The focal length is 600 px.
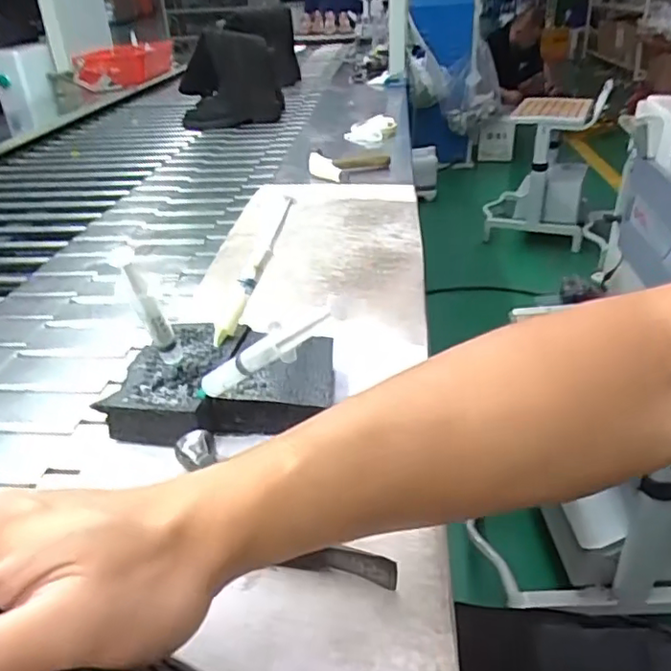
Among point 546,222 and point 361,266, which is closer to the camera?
point 361,266

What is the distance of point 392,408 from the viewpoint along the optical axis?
0.886 feet

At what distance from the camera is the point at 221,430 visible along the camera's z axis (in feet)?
1.48

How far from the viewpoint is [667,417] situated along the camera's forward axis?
28.2cm

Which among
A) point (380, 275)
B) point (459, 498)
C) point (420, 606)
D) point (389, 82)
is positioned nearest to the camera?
point (459, 498)

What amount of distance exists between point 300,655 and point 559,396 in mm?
182

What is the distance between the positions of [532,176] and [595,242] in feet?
1.22

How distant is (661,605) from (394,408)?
1.01 metres

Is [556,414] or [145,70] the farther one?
[145,70]

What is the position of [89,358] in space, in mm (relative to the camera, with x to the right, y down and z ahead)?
(-270, 26, 660)

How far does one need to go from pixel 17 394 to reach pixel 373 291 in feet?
1.24

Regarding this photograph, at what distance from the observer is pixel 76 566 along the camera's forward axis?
0.670 feet

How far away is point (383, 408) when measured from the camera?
271 mm

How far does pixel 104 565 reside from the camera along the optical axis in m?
0.21

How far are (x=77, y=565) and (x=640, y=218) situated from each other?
1.90 m

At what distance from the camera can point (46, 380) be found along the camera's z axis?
63.1 centimetres

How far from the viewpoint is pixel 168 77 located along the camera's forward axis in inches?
99.57

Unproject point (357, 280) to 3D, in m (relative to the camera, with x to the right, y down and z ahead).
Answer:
(0.024, -0.061, 0.662)

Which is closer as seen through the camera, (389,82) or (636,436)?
(636,436)

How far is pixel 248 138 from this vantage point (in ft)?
4.80

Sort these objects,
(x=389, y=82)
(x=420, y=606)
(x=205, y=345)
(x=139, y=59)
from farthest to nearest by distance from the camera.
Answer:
(x=139, y=59) > (x=389, y=82) > (x=205, y=345) > (x=420, y=606)

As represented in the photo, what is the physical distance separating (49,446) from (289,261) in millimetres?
316

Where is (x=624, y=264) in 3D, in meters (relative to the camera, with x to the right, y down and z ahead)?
(0.882, -0.218, 1.838)
